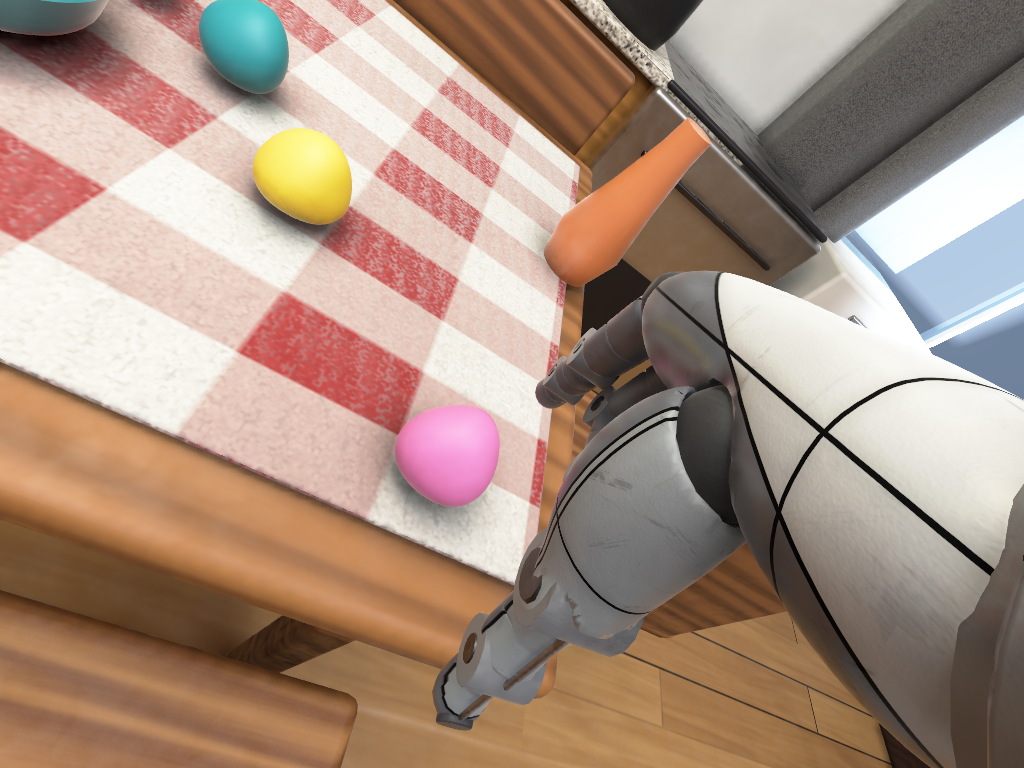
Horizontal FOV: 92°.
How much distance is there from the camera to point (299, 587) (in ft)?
0.917

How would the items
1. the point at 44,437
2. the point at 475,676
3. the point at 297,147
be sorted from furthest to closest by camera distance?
the point at 297,147 → the point at 44,437 → the point at 475,676

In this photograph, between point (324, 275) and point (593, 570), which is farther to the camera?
point (324, 275)

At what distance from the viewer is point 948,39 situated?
1231 millimetres

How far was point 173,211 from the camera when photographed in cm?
34.1

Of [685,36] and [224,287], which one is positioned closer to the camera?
[224,287]

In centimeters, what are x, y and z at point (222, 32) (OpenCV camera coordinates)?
(-22.9, -27.8, 39.3)

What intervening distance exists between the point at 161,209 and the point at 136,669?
14.61 inches

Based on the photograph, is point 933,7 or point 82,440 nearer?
point 82,440

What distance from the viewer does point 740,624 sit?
170.0 cm

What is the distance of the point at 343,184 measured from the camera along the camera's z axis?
382 millimetres

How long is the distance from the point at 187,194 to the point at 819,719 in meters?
2.252

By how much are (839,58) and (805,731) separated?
2.067m

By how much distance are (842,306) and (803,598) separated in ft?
5.602

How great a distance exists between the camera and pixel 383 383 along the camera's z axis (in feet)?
1.224

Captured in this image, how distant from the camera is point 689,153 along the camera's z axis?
0.503 metres

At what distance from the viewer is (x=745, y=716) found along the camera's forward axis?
1.492 meters

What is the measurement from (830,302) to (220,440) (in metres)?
1.635

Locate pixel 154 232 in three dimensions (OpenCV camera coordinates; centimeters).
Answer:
(-23.4, -9.9, 32.5)

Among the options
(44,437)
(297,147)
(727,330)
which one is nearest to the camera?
(727,330)

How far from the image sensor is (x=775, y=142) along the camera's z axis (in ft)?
4.828

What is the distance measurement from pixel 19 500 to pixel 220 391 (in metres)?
0.099

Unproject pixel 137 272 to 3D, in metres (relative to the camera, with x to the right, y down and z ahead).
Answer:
(-0.230, -0.068, 0.305)
